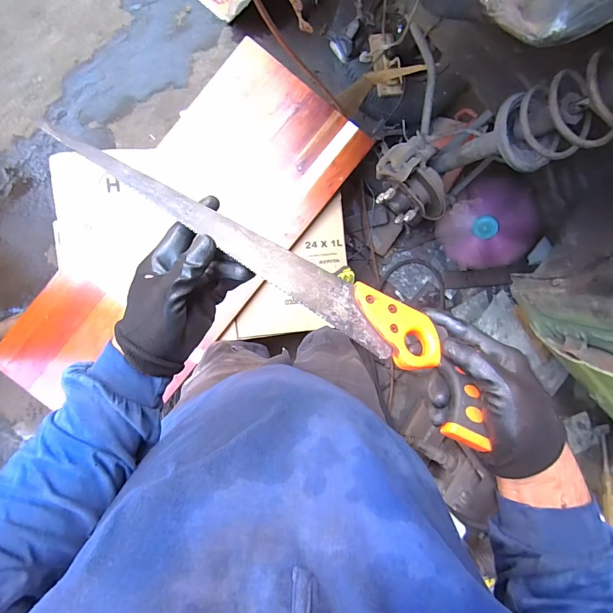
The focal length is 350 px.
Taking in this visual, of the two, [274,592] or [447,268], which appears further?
[447,268]

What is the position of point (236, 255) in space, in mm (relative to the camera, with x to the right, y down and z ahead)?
(-68, -50, 340)

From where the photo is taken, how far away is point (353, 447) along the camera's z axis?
0.292m

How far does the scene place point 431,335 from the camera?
35.4 cm

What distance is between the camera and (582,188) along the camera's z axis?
34.57 inches

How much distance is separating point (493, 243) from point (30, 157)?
172.5 cm

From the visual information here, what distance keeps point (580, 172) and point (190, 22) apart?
4.494 ft

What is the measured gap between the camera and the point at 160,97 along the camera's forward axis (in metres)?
1.306

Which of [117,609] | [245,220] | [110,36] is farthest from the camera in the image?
[110,36]

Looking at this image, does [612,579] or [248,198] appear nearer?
[612,579]

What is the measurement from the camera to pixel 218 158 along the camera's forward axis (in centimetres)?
107.0

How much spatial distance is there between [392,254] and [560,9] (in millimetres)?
1020

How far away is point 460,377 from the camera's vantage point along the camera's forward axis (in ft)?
1.135

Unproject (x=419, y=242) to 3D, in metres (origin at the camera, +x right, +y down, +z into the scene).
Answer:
(0.465, -0.264, 1.449)

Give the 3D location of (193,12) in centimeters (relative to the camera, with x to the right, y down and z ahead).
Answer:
(-41.1, -107.4, 128.7)

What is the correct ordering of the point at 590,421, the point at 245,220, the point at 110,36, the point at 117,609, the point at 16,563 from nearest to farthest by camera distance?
the point at 117,609 < the point at 16,563 < the point at 245,220 < the point at 110,36 < the point at 590,421

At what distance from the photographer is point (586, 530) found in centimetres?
29.3

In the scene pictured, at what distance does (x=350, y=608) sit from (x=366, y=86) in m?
1.380

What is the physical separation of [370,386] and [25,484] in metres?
0.563

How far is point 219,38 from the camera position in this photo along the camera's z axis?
1300mm

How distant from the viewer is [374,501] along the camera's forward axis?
244 millimetres

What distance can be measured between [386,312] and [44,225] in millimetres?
1457

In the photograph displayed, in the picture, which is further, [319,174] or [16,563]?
[319,174]
